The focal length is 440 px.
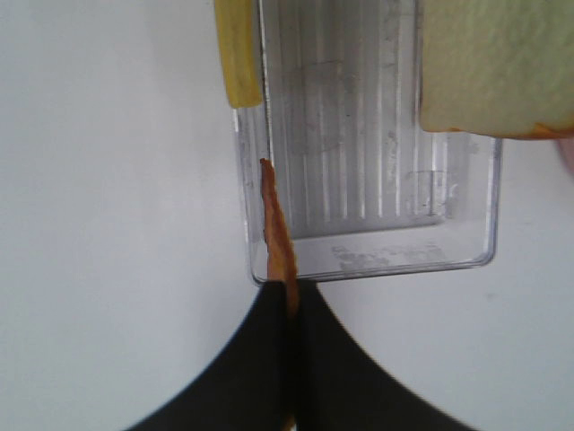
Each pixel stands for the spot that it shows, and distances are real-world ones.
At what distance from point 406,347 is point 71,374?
0.225 metres

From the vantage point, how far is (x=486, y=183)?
0.279 meters

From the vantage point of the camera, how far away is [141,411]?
12.00 inches

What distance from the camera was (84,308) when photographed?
0.284 meters

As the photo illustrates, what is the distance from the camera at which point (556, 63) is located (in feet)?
0.503

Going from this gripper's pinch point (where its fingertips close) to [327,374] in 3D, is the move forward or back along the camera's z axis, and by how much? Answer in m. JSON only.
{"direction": "back", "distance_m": 0.046}

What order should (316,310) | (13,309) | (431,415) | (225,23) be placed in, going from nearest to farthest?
(431,415) → (316,310) → (225,23) → (13,309)

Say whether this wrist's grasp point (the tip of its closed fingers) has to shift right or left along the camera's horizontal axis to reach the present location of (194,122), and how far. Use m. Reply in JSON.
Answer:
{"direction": "left", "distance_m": 0.053}

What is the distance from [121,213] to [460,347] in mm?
243

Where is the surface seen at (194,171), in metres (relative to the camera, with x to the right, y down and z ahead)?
(-0.055, -0.014, 0.265)

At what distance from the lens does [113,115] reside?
254mm

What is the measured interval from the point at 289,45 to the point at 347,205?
10.1cm

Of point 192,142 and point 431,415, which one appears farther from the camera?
point 192,142

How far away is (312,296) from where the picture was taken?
0.342 feet

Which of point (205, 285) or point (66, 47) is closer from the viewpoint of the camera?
point (66, 47)

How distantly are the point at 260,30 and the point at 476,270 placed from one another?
8.07 inches

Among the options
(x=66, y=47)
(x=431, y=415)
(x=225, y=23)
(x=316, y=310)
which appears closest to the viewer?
(x=431, y=415)

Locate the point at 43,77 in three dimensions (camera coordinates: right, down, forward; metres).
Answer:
(-0.133, -0.065, 0.246)

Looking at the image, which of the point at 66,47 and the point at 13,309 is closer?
the point at 66,47

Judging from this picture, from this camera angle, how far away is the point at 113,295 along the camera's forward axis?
28.3 cm

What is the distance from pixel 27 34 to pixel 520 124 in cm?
24.6

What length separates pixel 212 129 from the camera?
0.851ft

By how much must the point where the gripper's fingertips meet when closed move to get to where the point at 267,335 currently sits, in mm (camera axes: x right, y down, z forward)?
(-3, -4, -33)

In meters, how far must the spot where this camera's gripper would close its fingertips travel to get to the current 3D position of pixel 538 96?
0.122

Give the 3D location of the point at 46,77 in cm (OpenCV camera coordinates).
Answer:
(-13.1, -6.5, 24.6)

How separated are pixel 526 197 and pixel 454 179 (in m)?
0.049

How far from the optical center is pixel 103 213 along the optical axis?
0.269 meters
